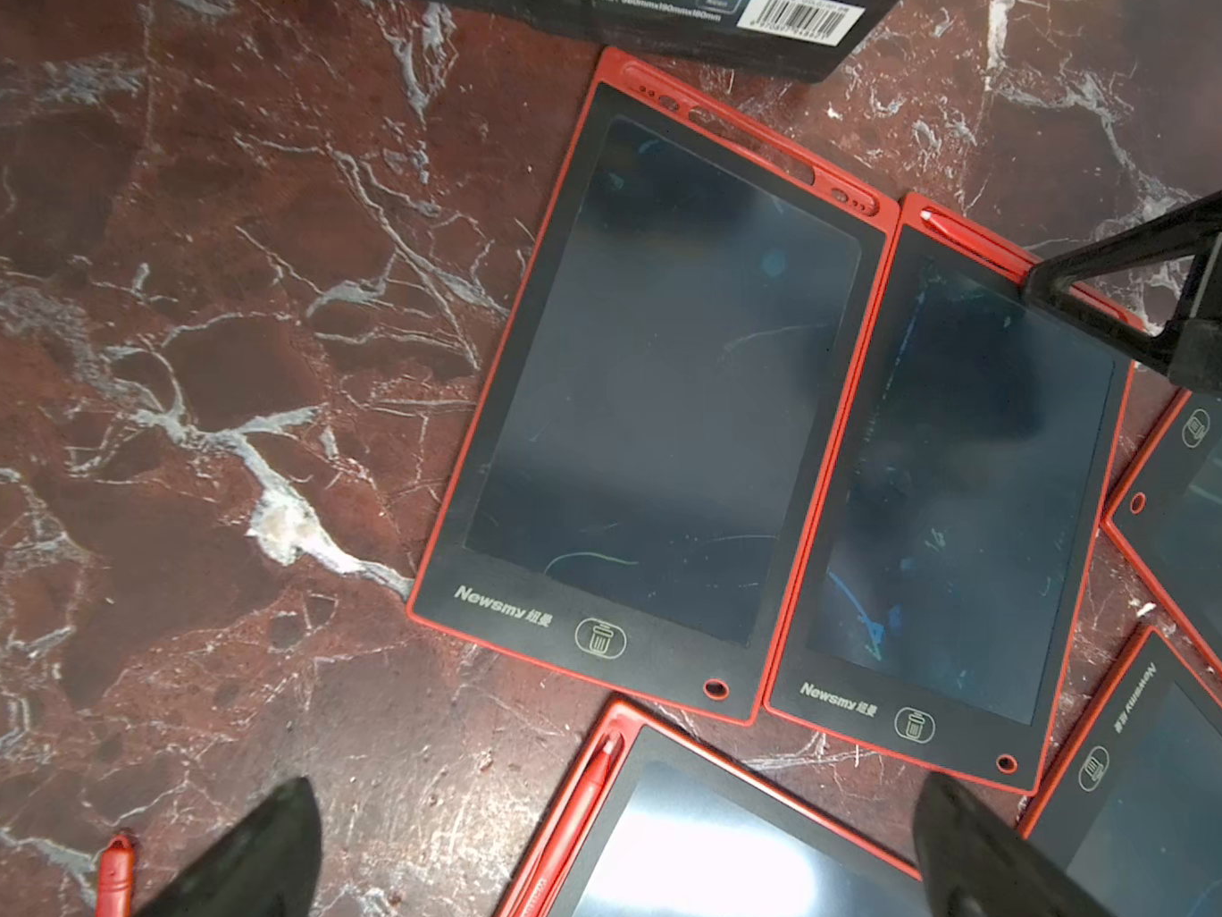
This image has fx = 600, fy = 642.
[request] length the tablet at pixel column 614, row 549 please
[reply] My estimate is 22.5cm.
